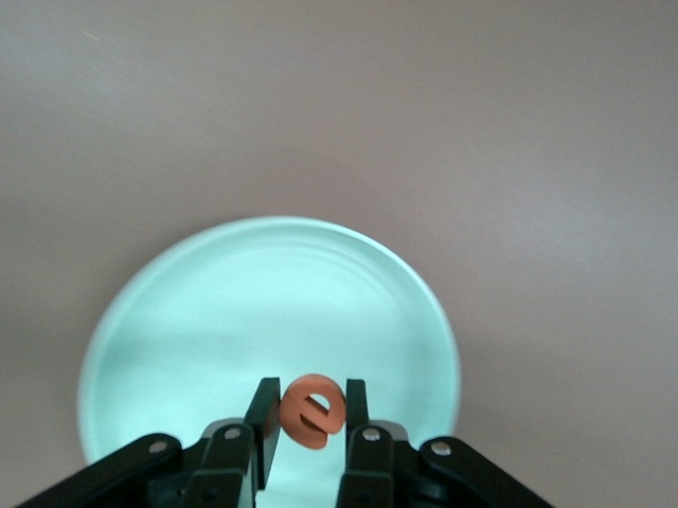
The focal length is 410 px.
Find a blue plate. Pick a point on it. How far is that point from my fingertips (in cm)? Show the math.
Where the fingertips would meet: pixel (314, 404), depth ≈ 16.4 cm
Blue plate: pixel (286, 298), depth ≈ 23.1 cm
Forward = object depth - fingertip depth = 23.1 - 16.4 = 6.7 cm
Right of the fingertips ≈ -2.0 cm
Down from the fingertips ≈ -3.5 cm
Distance = √(forward² + right² + down²) = √(6.7² + (-2.0)² + (-3.5)²) = 7.8 cm
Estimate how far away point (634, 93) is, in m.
0.27
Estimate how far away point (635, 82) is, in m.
0.27
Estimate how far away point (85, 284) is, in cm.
21.7
